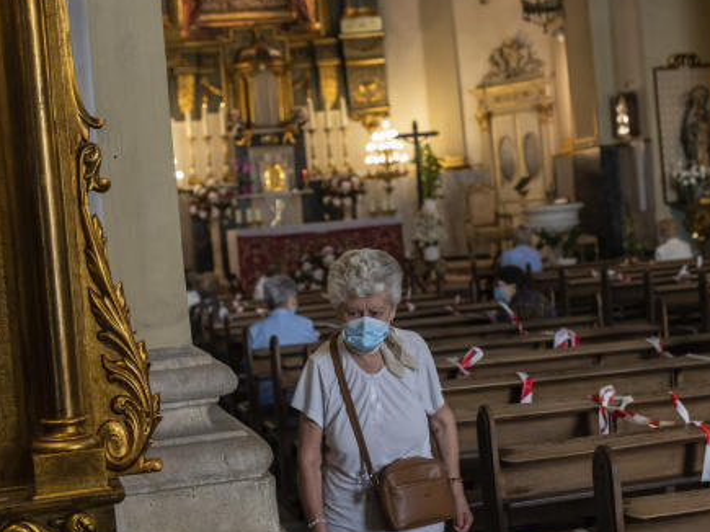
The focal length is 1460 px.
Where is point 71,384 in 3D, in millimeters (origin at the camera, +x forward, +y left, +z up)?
(3346, 646, -268)

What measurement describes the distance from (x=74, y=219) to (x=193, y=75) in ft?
61.8

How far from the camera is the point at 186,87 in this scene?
21.9m

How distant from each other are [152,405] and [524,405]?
1.77 m

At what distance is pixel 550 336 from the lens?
24.8ft

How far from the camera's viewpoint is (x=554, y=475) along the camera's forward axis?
433cm

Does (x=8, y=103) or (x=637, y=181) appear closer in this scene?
(x=8, y=103)

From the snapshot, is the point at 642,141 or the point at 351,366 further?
the point at 642,141

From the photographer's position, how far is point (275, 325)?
8141 millimetres

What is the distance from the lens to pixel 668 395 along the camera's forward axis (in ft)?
16.2

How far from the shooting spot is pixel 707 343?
8.05 meters

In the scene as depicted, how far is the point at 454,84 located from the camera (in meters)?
22.2

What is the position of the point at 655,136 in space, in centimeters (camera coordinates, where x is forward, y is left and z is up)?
(1737, -358, 155)

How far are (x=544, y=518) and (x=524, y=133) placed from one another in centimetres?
1651

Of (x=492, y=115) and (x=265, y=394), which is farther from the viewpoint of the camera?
(x=492, y=115)

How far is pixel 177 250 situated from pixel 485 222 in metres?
17.4

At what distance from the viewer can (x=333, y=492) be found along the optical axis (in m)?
3.84

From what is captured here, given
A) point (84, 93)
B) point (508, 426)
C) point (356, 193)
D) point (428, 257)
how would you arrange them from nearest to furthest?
point (84, 93), point (508, 426), point (428, 257), point (356, 193)

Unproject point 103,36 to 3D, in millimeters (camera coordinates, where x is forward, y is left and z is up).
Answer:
(4272, 740, 675)

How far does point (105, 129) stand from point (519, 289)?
5.26 meters

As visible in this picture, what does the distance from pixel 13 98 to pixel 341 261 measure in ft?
3.27

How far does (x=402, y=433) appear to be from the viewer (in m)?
3.83

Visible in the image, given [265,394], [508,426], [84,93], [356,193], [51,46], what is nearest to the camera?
[51,46]
